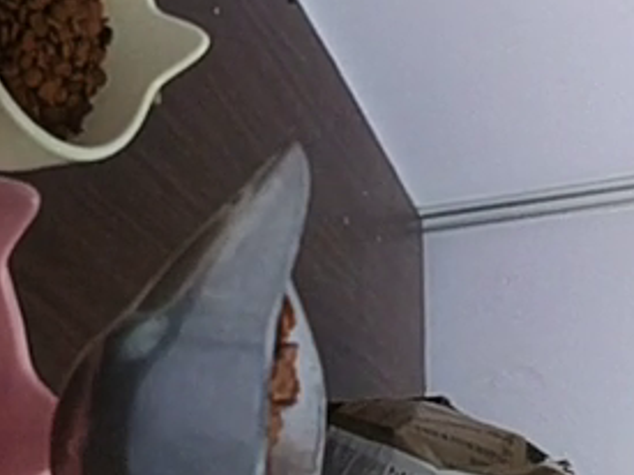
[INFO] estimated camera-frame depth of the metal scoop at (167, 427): 0.09 metres.
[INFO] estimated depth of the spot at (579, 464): 0.93 metres.
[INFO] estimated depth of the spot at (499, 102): 0.89 metres.
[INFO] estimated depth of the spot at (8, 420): 0.21 metres.
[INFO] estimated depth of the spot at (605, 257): 1.04 metres.
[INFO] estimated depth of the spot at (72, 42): 0.29 metres.
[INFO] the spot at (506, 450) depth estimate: 0.46 metres.
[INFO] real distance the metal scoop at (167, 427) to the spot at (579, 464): 0.95 metres.
